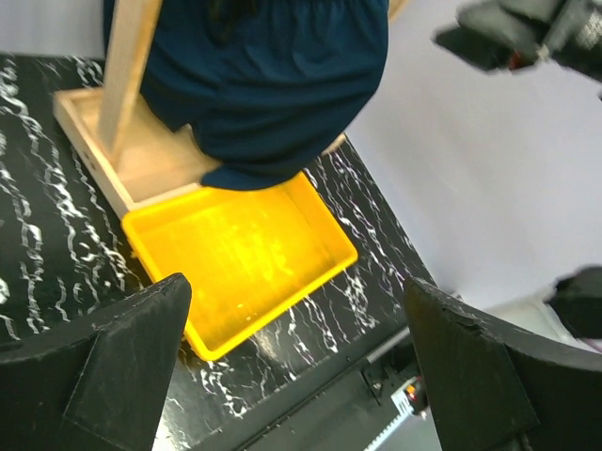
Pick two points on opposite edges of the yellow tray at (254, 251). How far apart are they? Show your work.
Actual size ≈ 24.7 cm
Edge pixels: (200, 189), (283, 312)
Apparent size = √((283 - 200)² + (312 - 189)²) = 148 px
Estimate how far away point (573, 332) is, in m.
0.448
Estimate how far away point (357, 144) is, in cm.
102.8
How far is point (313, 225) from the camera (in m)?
0.776
